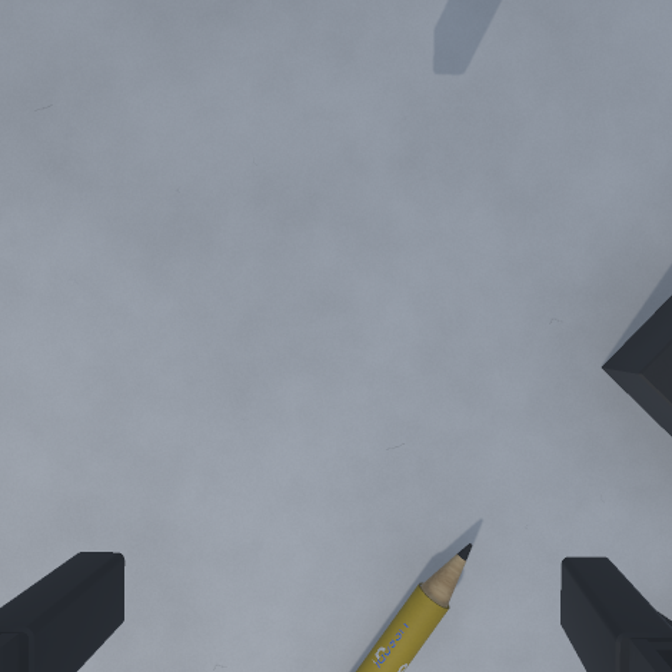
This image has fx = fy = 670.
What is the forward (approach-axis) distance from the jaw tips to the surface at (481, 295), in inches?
about 4.9 inches

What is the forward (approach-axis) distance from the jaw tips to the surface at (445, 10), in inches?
about 5.0 inches

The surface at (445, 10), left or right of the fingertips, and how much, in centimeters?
right 2.9 centimeters

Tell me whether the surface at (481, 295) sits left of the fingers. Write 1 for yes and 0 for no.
0

